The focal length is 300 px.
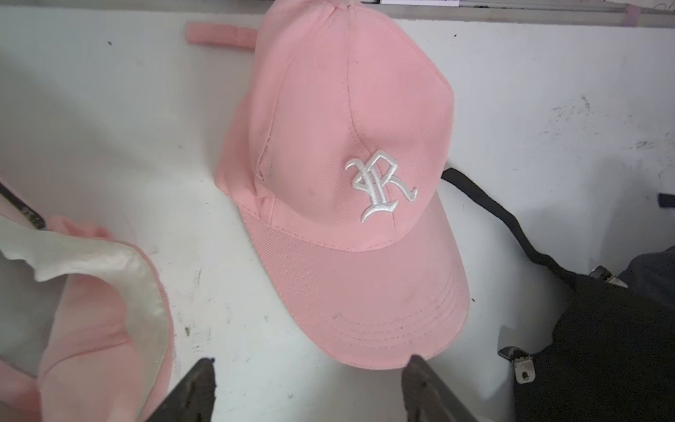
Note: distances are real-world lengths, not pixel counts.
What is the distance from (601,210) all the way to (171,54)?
0.460m

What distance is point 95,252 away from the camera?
142 millimetres

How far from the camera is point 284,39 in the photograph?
0.166 meters

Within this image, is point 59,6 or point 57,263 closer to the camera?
point 57,263

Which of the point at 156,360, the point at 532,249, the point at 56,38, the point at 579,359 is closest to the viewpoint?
the point at 156,360

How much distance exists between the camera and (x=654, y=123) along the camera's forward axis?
41.8cm

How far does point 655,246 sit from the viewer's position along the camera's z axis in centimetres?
38.0

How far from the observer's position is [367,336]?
0.690 feet

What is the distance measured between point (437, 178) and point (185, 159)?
0.185 m

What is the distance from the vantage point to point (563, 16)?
0.401 m

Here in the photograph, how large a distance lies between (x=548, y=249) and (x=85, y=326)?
38.5 cm

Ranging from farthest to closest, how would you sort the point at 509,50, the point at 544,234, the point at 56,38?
the point at 509,50 → the point at 544,234 → the point at 56,38

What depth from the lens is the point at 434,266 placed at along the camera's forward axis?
0.226m

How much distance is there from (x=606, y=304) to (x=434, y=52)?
9.90 inches

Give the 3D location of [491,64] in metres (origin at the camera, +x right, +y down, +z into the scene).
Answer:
(0.165, -0.149, 0.334)

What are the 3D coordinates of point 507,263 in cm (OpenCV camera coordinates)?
(16.0, 4.7, 30.0)

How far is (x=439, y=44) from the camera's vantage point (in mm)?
314

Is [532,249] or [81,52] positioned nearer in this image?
[81,52]

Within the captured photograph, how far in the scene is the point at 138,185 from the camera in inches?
7.80

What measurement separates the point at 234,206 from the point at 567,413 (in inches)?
11.14

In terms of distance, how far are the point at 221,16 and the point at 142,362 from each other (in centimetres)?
24.5

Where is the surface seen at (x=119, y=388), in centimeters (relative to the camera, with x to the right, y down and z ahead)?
(-9.2, 7.0, 11.8)

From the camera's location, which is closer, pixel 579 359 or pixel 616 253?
pixel 579 359
